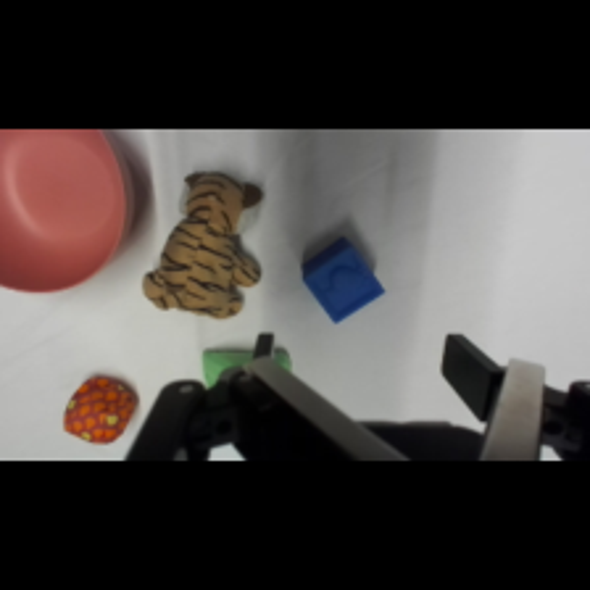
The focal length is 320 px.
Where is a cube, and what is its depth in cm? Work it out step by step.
Position in the image: (343, 277)
Edge pixels: (314, 297), (364, 263)
Size in the image = √((364 − 314)² + (297 − 263)²) = 60 px
True size ≈ 5.5 cm
Depth = focal length × true size / size in the image = 320 × 5.5 / 60 = 29.3 cm
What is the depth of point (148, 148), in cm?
30.0
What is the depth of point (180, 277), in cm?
26.0
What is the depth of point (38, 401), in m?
0.377
